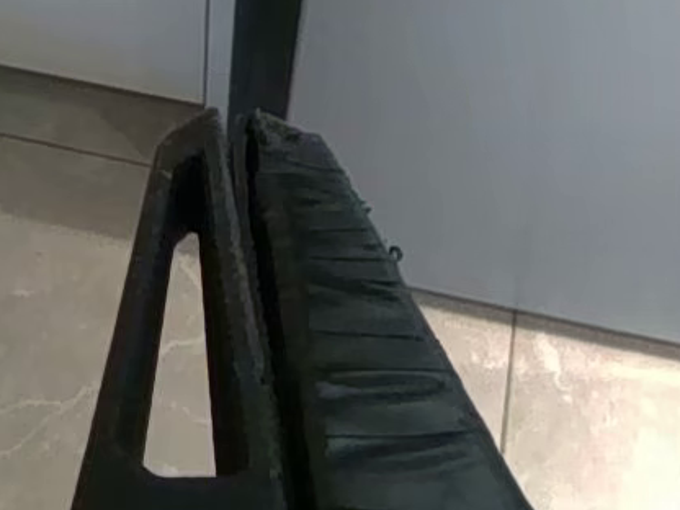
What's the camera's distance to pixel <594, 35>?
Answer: 48.0 cm or so.
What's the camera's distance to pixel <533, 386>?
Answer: 71.3 cm or so.
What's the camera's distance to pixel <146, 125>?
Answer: 79.2 cm or so.
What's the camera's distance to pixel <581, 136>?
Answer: 54.6 cm or so.
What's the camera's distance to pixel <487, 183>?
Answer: 60.0 cm or so.
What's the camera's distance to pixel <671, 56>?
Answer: 48.2 cm or so.
